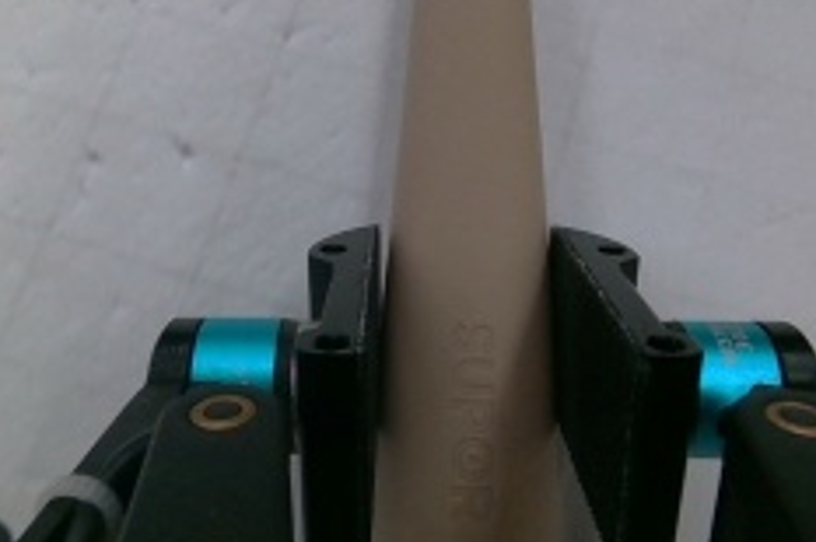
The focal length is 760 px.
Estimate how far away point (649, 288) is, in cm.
11.6
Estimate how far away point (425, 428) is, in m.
0.085
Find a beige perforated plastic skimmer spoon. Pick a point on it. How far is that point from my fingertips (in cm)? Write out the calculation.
Where the fingertips would meet: pixel (457, 305), depth ≈ 11.4 cm
Beige perforated plastic skimmer spoon: pixel (464, 236), depth ≈ 9.2 cm
Ahead = object depth - fingertip depth = 9.2 - 11.4 = -2.2 cm
Right of the fingertips ≈ -0.1 cm
Down from the fingertips ≈ -1.0 cm
Total distance = √(ahead² + right² + down²) = √((-2.2)² + (-0.1)² + (-1.0)²) = 2.4 cm
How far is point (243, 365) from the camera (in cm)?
7.7
